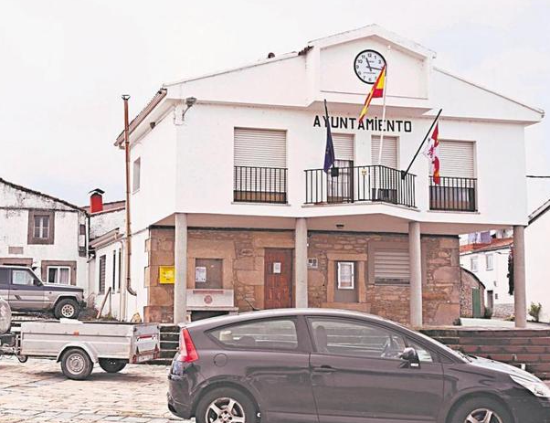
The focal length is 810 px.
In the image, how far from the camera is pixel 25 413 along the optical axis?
10.3m

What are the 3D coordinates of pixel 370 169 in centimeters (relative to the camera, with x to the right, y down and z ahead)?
(245, -108, 2081)

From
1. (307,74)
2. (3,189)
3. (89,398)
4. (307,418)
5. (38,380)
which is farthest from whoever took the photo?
(3,189)

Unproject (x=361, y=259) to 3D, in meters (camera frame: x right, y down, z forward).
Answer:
(2.45, 1.37, 22.96)

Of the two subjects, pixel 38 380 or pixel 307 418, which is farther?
pixel 38 380

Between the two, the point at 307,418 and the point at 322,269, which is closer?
the point at 307,418

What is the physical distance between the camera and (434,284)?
76.4 ft

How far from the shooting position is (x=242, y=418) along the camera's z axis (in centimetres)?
835

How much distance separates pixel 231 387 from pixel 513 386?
9.46ft

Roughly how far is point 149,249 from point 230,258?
2.24m

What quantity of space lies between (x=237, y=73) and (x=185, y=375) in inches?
500

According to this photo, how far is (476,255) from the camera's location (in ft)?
148

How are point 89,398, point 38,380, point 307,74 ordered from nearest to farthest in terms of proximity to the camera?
point 89,398, point 38,380, point 307,74

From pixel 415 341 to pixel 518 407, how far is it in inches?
47.7

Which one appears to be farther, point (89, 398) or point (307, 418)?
point (89, 398)

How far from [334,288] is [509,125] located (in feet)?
21.5

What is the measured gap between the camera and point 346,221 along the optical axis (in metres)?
21.2

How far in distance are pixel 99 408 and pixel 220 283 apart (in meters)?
11.1

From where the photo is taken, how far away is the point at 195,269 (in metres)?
22.0

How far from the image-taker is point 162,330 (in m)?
18.5

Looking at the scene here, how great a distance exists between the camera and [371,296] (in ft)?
75.1

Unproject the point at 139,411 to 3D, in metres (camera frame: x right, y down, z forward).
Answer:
(-1.80, 2.66, 10.76)

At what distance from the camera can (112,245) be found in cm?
2931
